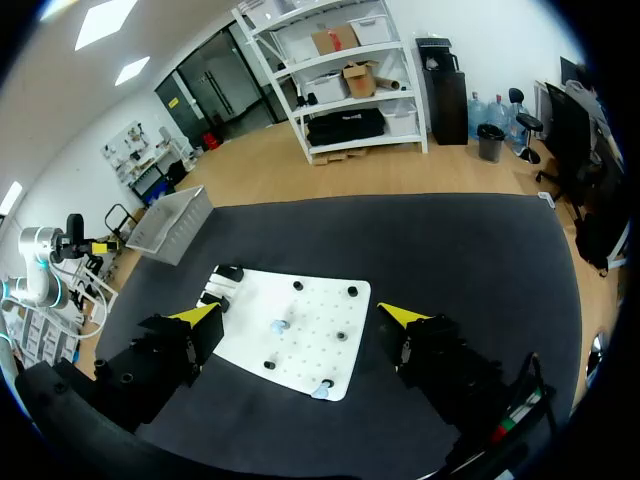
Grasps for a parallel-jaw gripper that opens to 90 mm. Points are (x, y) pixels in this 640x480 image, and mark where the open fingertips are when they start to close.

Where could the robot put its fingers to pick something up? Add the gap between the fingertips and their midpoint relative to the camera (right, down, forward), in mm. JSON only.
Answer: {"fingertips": [[302, 403], [343, 373]], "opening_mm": 62, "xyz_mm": [18, 180, 196]}

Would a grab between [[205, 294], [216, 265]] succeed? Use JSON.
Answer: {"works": false, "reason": "slips"}

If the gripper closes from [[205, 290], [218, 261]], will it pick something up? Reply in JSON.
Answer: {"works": false, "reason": "slips"}

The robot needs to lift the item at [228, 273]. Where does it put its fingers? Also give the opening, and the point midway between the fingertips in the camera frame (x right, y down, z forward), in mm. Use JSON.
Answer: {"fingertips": [[225, 290], [236, 259]], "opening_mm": 67, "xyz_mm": [-137, 75, 365]}

